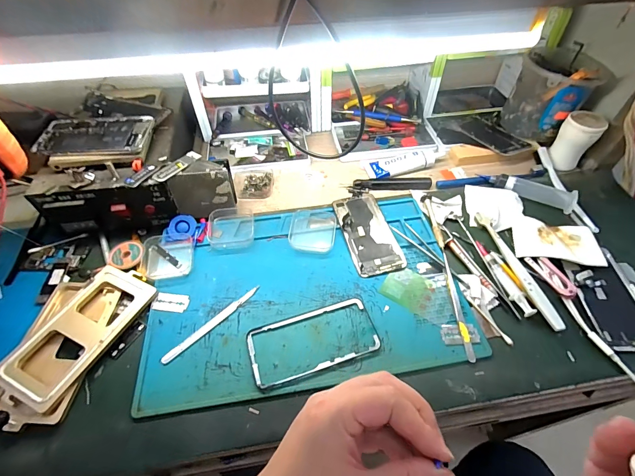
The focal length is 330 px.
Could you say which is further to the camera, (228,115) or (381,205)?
(228,115)

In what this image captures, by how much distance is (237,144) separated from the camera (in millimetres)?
598

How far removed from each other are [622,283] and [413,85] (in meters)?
0.476

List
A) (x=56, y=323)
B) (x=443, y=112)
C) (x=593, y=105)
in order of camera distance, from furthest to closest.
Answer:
(x=443, y=112) → (x=593, y=105) → (x=56, y=323)

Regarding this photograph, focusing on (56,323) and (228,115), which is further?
(228,115)

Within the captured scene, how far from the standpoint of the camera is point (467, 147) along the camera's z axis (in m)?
0.572

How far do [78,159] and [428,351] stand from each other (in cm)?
47.9

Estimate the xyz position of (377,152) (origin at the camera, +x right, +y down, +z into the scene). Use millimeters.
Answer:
(105, -149, 573)

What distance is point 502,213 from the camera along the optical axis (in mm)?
482

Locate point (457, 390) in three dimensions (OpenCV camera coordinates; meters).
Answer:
(0.143, 0.156, 0.334)

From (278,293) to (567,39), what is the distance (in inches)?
25.34

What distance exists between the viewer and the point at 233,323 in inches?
15.03

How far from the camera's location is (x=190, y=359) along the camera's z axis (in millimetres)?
353

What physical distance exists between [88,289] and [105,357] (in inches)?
3.60

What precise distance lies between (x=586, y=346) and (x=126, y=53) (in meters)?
0.661

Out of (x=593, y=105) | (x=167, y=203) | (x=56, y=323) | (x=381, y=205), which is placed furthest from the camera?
(x=593, y=105)

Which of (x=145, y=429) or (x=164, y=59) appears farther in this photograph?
(x=164, y=59)

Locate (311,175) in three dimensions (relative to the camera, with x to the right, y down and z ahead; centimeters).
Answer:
(-1.0, -10.7, 55.6)

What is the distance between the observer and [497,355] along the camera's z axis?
35.7 cm

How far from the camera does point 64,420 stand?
0.318 meters

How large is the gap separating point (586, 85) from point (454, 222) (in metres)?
0.299

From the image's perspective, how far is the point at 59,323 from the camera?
36.9cm

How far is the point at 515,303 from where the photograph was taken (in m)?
0.390
